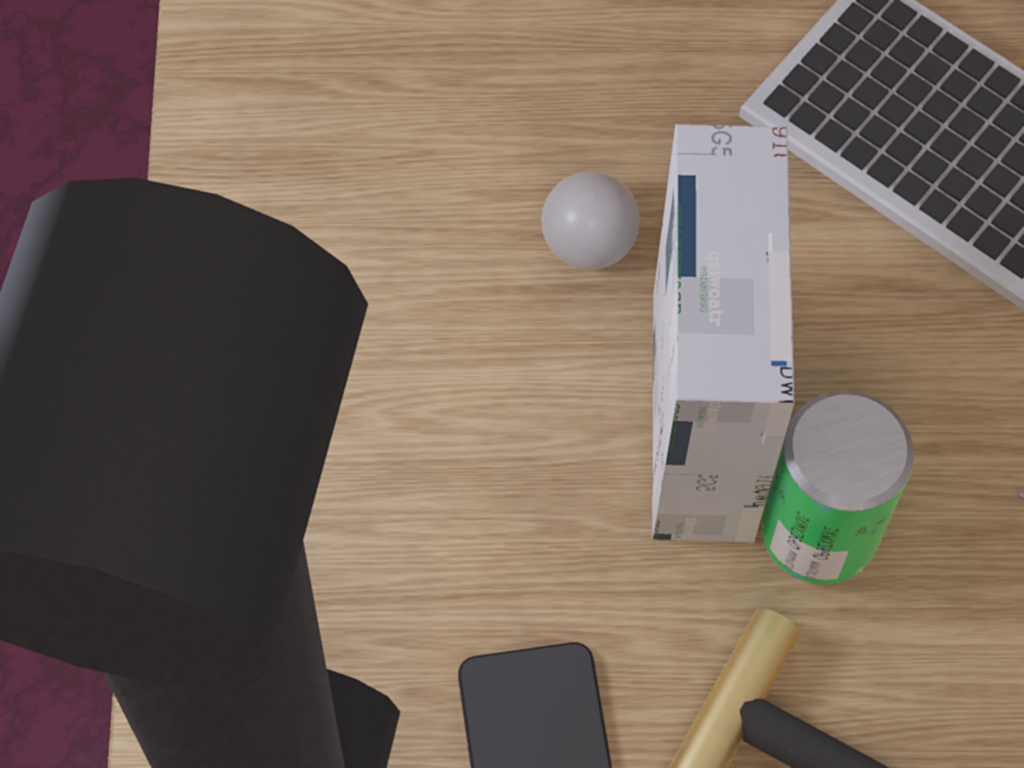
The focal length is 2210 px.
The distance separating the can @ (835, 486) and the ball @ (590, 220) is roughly 23.3 cm.
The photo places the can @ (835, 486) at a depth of 111.0 cm.
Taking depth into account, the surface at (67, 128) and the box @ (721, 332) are 140.5 cm apart.
